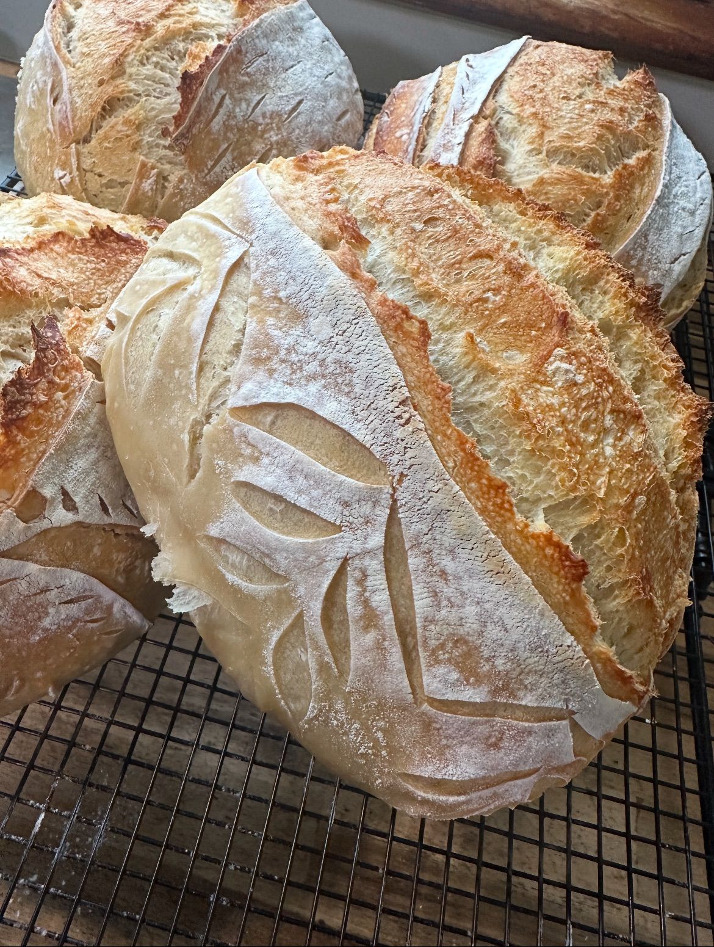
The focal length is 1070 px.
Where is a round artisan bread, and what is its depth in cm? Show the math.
Pixel: (411, 471)
Edge pixels: (245, 173), (576, 769)
Size in the image = √((576 − 245)² + (769 − 173)²) = 682 px
Real size ≈ 20.5 cm
Distance = focal length × real size / size in the image = 1070 × 20.5 / 682 = 32.2 cm
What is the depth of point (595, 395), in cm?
32.7
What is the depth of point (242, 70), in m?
0.42
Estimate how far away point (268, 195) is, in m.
0.34
